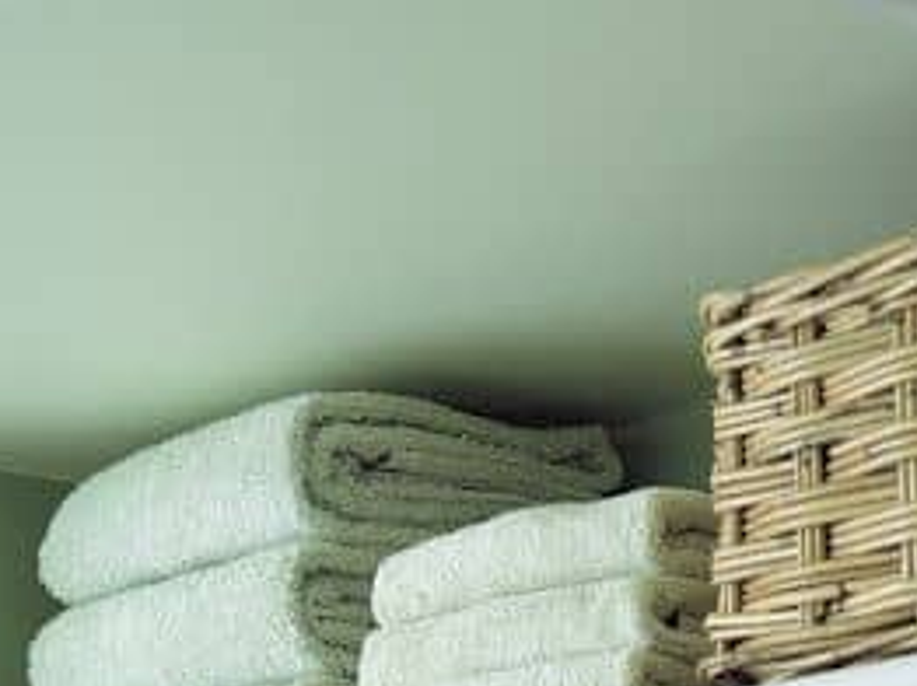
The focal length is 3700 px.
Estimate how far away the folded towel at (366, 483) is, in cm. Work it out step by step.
Edge pixels: (37, 552), (611, 439)
Actual span ≈ 33.6 cm
Span in pixels = √((611 − 37)² + (552 − 439)²) = 585 px
Depth = focal length × actual span / span in pixels = 3700 × 33.6 / 585 = 212.5 cm
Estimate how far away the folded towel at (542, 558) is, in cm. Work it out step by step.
Edge pixels: (372, 582), (715, 532)
Actual span ≈ 17.4 cm
Span in pixels = √((715 − 372)² + (582 − 532)²) = 347 px
Depth = focal length × actual span / span in pixels = 3700 × 17.4 / 347 = 185.5 cm
